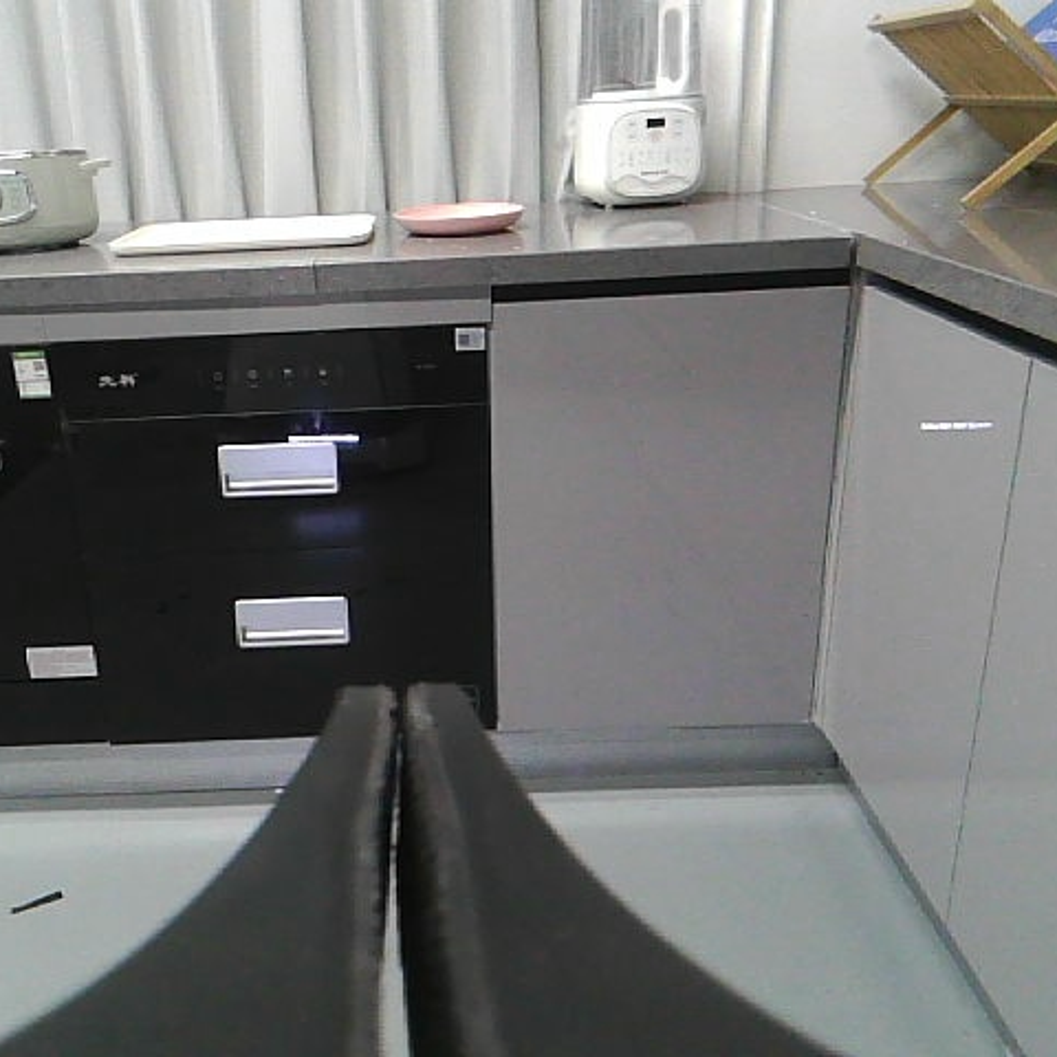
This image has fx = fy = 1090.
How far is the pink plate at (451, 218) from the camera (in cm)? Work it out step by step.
Real size ≈ 19.1 cm
Endpoints: (395, 218), (518, 218)
Size in pixels = 518 - 395 = 123 px
Distance = focal length * real size / size in pixels = 1090 * 19.1 / 123 = 169.3 cm
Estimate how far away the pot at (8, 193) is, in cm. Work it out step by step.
Real size ≈ 13.9 cm
Endpoints: (6, 151), (12, 250)
Size in pixels = sqrt((12 - 6)^2 + (250 - 151)^2) = 99 px
Distance = focal length * real size / size in pixels = 1090 * 13.9 / 99 = 153.0 cm
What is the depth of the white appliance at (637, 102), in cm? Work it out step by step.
Real size ≈ 19.4 cm
Endpoints: (580, 102), (703, 102)
Size in pixels = 703 - 580 = 123 px
Distance = focal length * real size / size in pixels = 1090 * 19.4 / 123 = 171.9 cm
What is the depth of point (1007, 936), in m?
1.088
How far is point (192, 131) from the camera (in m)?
1.979
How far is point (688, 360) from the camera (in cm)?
144.3
